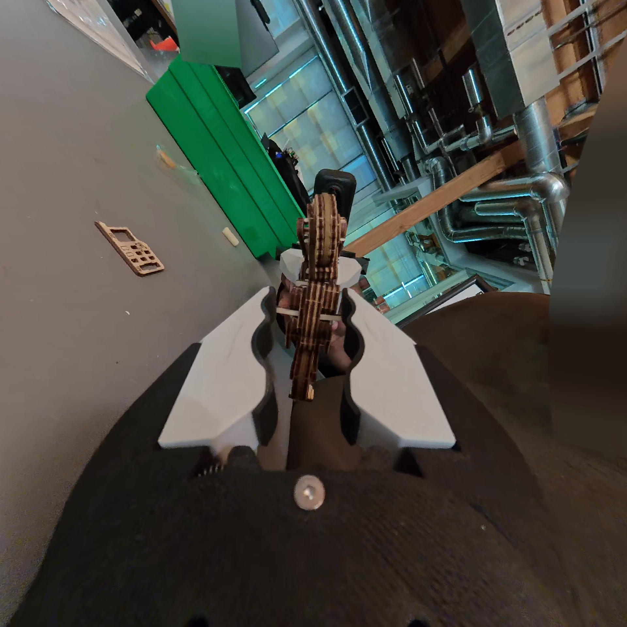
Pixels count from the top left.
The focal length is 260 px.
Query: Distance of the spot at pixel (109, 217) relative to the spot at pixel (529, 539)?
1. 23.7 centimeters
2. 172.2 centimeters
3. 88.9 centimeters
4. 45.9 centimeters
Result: 1. 23.7 centimeters
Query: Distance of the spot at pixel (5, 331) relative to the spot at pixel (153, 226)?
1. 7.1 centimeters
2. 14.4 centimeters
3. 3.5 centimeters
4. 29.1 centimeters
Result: 2. 14.4 centimeters
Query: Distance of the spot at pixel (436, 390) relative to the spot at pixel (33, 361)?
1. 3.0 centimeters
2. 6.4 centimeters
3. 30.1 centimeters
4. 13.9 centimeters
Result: 4. 13.9 centimeters
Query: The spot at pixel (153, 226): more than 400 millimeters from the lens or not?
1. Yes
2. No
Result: 2. No
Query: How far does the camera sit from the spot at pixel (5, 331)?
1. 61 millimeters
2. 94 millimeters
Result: 2. 94 millimeters
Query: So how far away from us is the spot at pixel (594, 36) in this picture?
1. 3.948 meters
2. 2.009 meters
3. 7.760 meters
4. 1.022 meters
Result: 2. 2.009 meters
